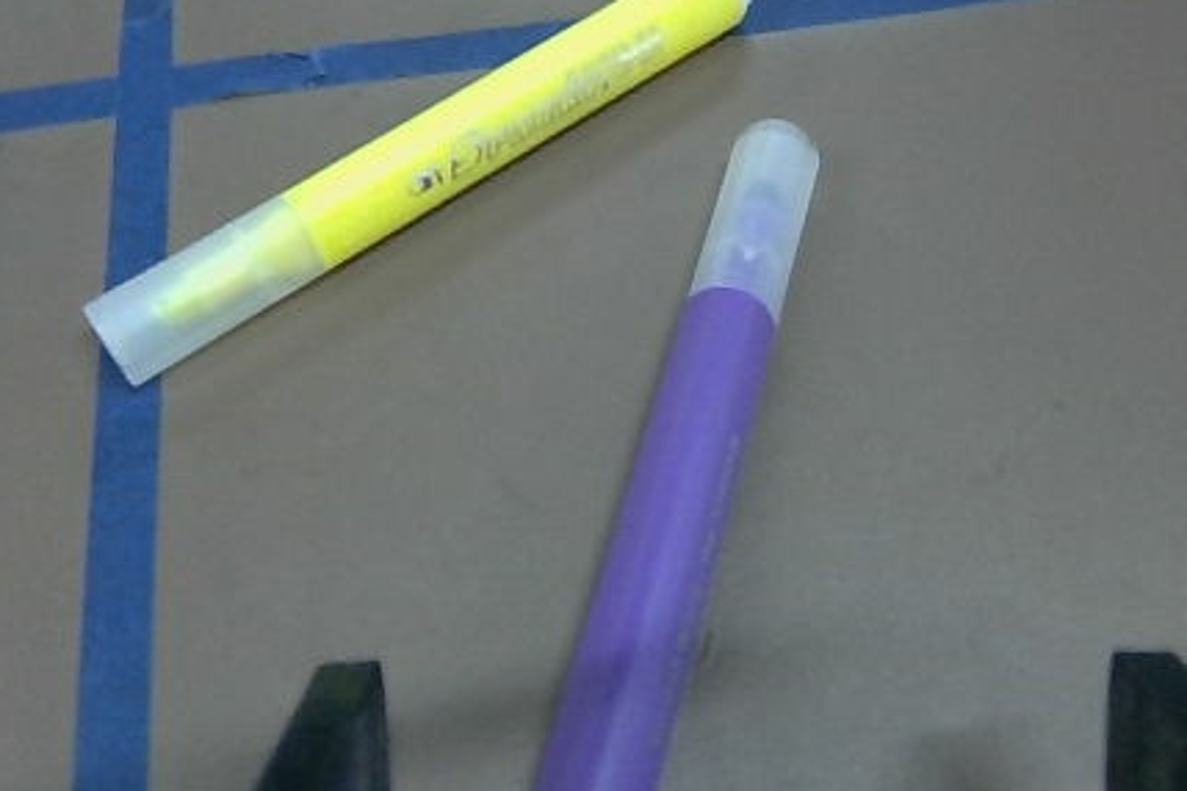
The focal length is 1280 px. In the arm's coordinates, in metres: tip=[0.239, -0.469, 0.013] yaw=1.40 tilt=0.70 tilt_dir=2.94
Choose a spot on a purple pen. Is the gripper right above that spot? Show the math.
Purple pen: pixel (665, 590)
Spot straight below the gripper: (729, 726)
Gap right in the picture ~ -0.009 m
Gap up in the picture ~ 0.017 m
Picture right, in the arm's axes = (cos(yaw), sin(yaw)) = (cos(1.40), sin(1.40)) = (0.170, 0.985)
Picture up, in the arm's axes = (-sin(yaw), cos(yaw)) = (-0.985, 0.170)
Move = gap right * picture right + gap up * picture up = -0.009 * (0.170, 0.985) + 0.017 * (-0.985, 0.170) = (-0.018, -0.006) m
New position = tip + move = (0.239, -0.469) + (-0.018, -0.006) = (0.221, -0.475) m
Length of the move = sqrt((-0.018)**2 + (-0.006)**2) = 0.019 m
Lined up (within 0.02 m)? 0.019 < 0.02, so yes
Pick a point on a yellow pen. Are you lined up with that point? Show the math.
Yellow pen: pixel (430, 161)
Spot straight below the gripper: (729, 726)
Gap right in the picture ~ -0.048 m
Gap up in the picture ~ 0.089 m
Picture right, in the arm's axes = (cos(yaw), sin(yaw)) = (cos(1.40), sin(1.40)) = (0.170, 0.985)
Picture up, in the arm's axes = (-sin(yaw), cos(yaw)) = (-0.985, 0.170)
Move = gap right * picture right + gap up * picture up = -0.048 * (0.170, 0.985) + 0.089 * (-0.985, 0.170) = (-0.096, -0.032) m
New position = tip + move = (0.239, -0.469) + (-0.096, -0.032) = (0.143, -0.501) m
Length of the move = sqrt((-0.096)**2 + (-0.032)**2) = 0.101 m
Lined up (within 0.02 m)? 0.101 >= 0.02, so no
